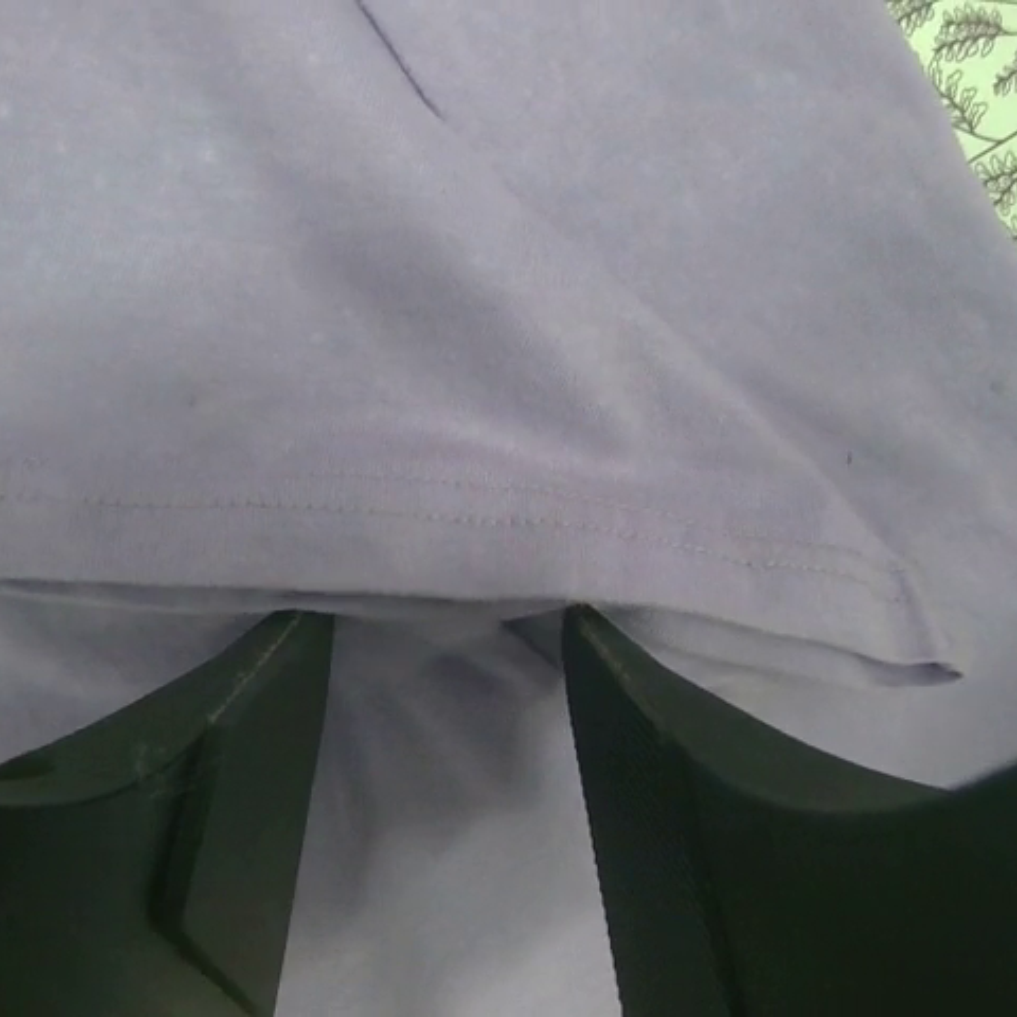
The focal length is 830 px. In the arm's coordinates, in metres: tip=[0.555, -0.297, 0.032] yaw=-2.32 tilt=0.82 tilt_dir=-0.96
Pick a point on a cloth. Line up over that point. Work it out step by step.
Cloth: pixel (437, 323)
Where the gripper would land: (439, 616)
Error right in the picture ≈ 0.000 m
Error up in the picture ≈ 0.052 m
Picture right, in the arm's axes = (cos(yaw), sin(yaw)) = (cos(-2.32), sin(-2.32)) = (-0.681, -0.732)
Picture up, in the arm's axes = (-sin(yaw), cos(yaw)) = (0.732, -0.681)
Move = error right × picture right + error up × picture up = 0.000 × (-0.681, -0.732) + 0.052 × (0.732, -0.681) = (0.038, -0.035) m
Goal = tip + move = (0.555, -0.297) + (0.038, -0.035) = (0.593, -0.332) m
Distance to move = √(0.038² + (-0.035)²) = 0.052 m
Lined up before the move (within 0.02 m)? 0.052 ≥ 0.02, so no
